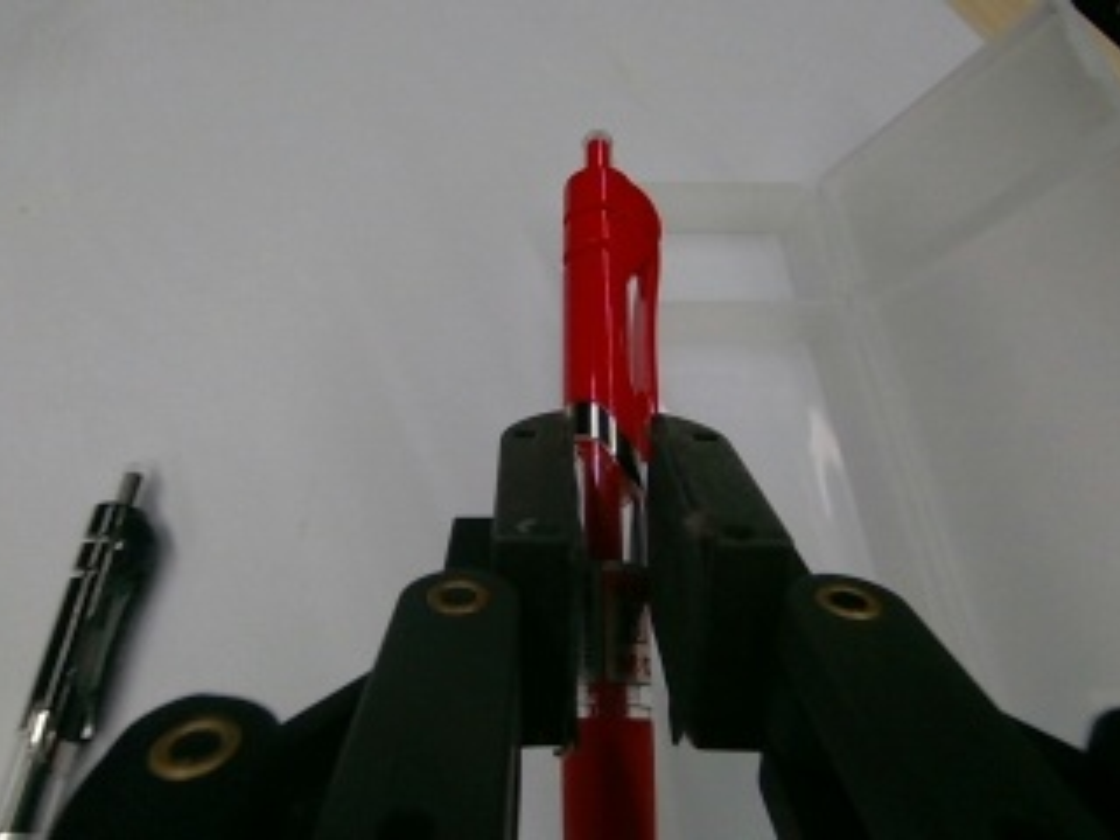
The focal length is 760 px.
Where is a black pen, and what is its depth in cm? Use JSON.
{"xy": [113, 568], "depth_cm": 16.9}
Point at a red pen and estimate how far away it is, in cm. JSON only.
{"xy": [610, 222], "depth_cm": 10.4}
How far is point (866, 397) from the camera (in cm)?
21.0
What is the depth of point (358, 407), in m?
0.201
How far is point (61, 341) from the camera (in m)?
0.200
